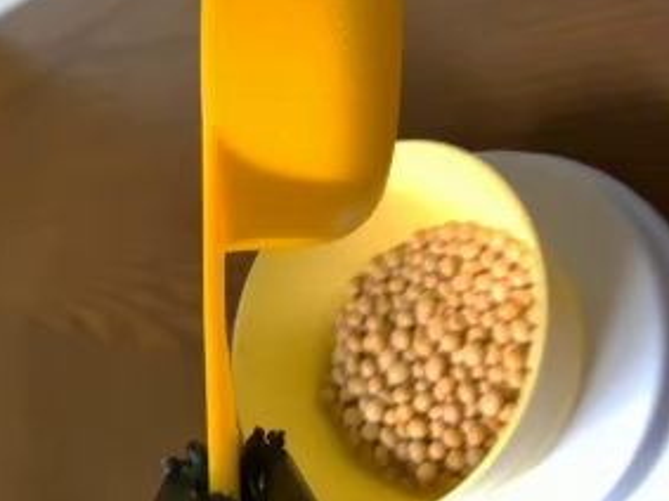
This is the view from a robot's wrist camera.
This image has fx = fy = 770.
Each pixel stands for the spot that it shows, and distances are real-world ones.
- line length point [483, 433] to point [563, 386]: 32 millimeters
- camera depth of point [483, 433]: 243 millimeters
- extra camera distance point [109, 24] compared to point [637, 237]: 391 millimeters
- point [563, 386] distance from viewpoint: 222 millimeters
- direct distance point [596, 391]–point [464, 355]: 39 millimeters
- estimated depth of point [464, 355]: 253 millimeters
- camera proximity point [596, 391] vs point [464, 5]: point [596, 391]
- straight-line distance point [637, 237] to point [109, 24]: 518 millimeters
